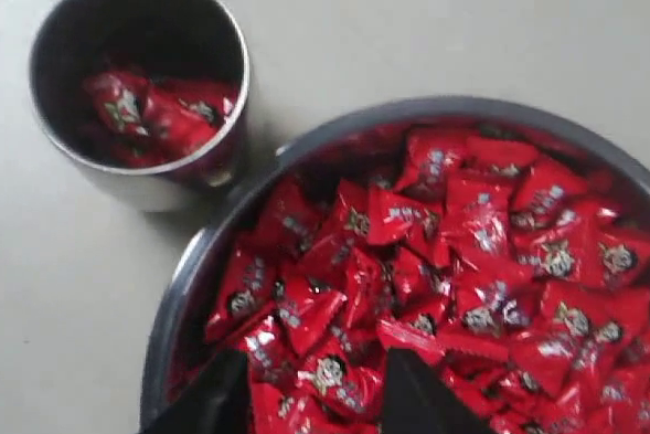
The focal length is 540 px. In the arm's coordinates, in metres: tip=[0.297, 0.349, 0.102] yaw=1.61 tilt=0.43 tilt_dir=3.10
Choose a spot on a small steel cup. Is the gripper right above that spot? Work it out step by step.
Small steel cup: pixel (188, 39)
Where the gripper would land: (305, 340)
Error right in the image ~ -0.046 m
Error up in the image ~ 0.109 m
Image right, in the arm's axes = (cos(yaw), sin(yaw)) = (cos(1.61), sin(1.61)) = (-0.039, 0.999)
Image up, in the arm's axes = (-sin(yaw), cos(yaw)) = (-0.999, -0.039)
Move = error right * image right + error up * image up = -0.046 * (-0.039, 0.999) + 0.109 * (-0.999, -0.039) = (-0.107, -0.050) m
New position = tip + move = (0.297, 0.349) + (-0.107, -0.050) = (0.190, 0.299) m
Length of the move = sqrt((-0.107)**2 + (-0.050)**2) = 0.118 m
Lined up (within 0.02 m)? 0.118 >= 0.02, so no
